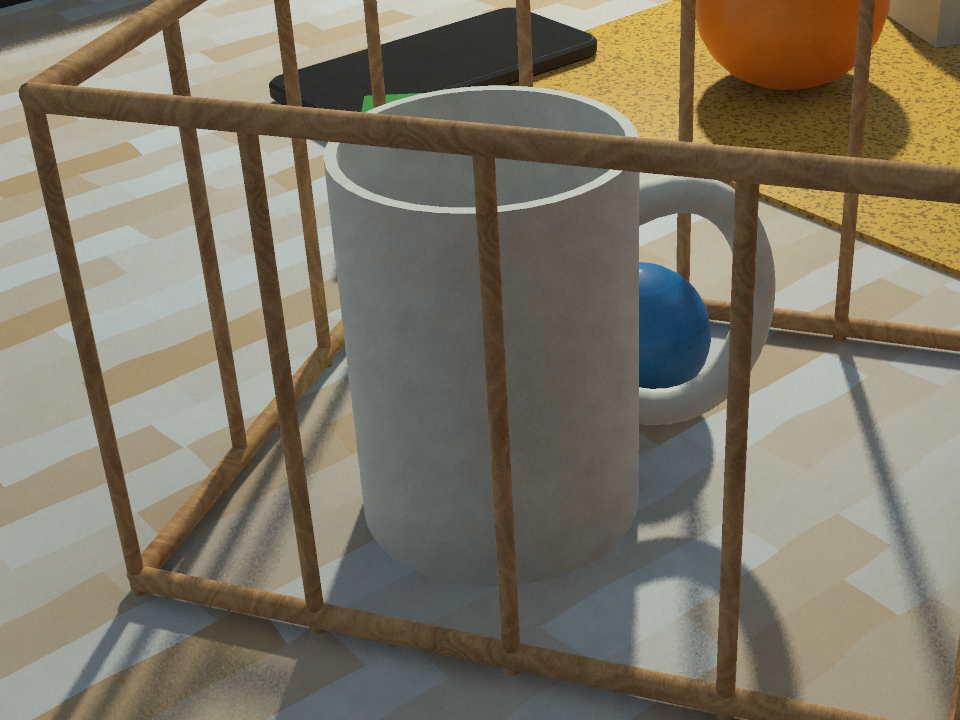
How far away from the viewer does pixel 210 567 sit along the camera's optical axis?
15.84 inches

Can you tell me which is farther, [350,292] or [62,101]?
[350,292]

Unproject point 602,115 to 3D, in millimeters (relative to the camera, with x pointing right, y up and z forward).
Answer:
(31, 62, 381)

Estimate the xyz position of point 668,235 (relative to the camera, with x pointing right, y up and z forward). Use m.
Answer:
(0.069, 0.045, 0.552)

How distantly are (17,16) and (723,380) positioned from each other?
547 mm

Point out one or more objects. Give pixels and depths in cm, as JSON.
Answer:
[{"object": "mug", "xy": [547, 336], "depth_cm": 35.4}]

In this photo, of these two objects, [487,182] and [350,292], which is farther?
[350,292]

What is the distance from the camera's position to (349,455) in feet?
1.454

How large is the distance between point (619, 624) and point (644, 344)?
0.296 ft

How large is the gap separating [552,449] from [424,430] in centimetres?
3.2

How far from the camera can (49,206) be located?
33.6 cm

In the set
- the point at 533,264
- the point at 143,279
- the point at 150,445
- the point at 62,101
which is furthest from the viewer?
the point at 143,279

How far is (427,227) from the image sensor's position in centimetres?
33.8

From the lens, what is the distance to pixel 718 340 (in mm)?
488

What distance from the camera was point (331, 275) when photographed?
540mm

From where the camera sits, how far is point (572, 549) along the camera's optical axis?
38.9 centimetres

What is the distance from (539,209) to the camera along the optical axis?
33.6cm

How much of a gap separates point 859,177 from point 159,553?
21.7cm
